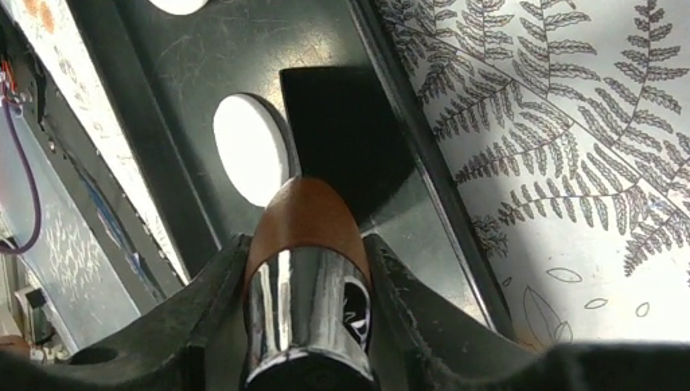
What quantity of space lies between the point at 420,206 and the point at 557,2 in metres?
0.097

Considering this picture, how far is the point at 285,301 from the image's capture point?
9.9 cm

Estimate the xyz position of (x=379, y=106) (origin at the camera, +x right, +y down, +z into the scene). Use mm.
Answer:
(14, -36, 236)

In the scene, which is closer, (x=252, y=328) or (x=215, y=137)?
(x=252, y=328)

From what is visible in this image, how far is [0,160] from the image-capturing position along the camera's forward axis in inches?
31.55

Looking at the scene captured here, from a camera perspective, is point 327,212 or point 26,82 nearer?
point 327,212

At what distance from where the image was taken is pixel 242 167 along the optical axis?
32.5 centimetres

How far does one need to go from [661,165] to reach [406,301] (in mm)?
111

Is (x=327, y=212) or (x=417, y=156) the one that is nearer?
(x=327, y=212)

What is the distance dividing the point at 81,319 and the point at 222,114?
1.835 ft

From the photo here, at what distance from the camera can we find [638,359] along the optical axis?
1.38 inches

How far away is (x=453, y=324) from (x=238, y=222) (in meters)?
0.285

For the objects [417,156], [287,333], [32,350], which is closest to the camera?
[287,333]

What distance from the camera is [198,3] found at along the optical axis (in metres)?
0.281

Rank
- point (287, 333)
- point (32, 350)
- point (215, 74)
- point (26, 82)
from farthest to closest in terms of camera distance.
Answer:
1. point (32, 350)
2. point (26, 82)
3. point (215, 74)
4. point (287, 333)

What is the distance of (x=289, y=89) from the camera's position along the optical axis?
0.872 ft

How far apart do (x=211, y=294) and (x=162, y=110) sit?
302 millimetres

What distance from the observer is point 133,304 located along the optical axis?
1.859 ft

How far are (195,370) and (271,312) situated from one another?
3.3 cm

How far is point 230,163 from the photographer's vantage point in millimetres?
334

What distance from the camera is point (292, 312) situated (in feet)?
0.314

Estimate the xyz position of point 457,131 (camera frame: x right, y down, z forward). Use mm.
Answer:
(41, -24, 217)

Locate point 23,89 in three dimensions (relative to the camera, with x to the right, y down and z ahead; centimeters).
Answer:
(-33.1, -10.9, 57.2)
